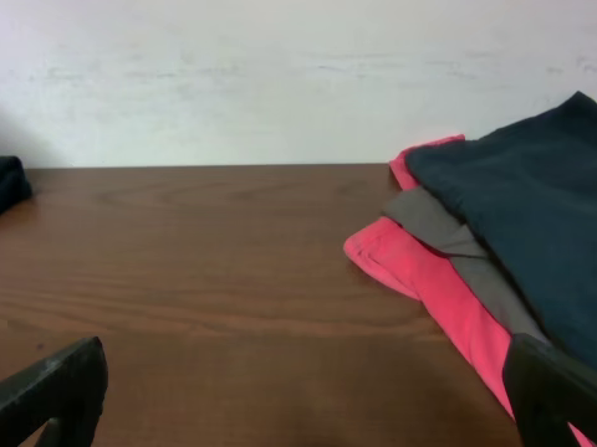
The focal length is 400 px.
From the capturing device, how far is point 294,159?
2.019 feet

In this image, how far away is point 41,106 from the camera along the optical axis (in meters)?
0.61

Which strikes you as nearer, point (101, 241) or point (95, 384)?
point (95, 384)

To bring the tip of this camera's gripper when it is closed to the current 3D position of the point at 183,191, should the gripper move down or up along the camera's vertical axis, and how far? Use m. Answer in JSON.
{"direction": "up", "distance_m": 0.078}

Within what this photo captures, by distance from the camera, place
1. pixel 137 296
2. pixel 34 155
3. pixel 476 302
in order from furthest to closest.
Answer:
pixel 34 155 → pixel 137 296 → pixel 476 302

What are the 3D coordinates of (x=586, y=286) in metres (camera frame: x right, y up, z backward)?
(0.202, -0.044, -0.278)

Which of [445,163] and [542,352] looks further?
[445,163]

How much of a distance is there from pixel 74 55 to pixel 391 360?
576 mm

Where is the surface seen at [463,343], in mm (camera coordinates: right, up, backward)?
(123, -90, -300)

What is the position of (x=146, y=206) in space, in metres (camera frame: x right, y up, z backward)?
(-0.198, 0.022, -0.527)

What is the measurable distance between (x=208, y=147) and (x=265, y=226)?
0.22 metres

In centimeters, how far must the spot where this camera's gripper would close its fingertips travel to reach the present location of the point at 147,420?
22.1

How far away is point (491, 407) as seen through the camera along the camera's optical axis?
0.851 ft

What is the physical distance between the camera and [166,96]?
58.2 centimetres

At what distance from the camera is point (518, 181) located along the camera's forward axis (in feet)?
1.29

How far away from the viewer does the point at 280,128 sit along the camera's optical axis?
592mm

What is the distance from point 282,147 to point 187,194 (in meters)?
0.16

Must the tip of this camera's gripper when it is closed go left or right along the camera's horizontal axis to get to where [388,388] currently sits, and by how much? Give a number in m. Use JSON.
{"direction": "right", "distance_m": 0.062}

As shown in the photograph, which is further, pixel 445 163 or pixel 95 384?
pixel 445 163

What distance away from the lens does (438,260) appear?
1.202 ft

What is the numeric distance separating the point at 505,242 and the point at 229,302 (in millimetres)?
234

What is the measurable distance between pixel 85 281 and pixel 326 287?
238 millimetres

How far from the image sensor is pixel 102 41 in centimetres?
54.9

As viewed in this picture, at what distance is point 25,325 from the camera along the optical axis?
0.35m

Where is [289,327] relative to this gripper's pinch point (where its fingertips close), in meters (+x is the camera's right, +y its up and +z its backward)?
(-0.008, -0.051, -0.238)

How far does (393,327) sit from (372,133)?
13.26 inches

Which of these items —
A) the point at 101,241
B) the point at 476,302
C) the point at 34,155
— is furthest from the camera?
the point at 34,155
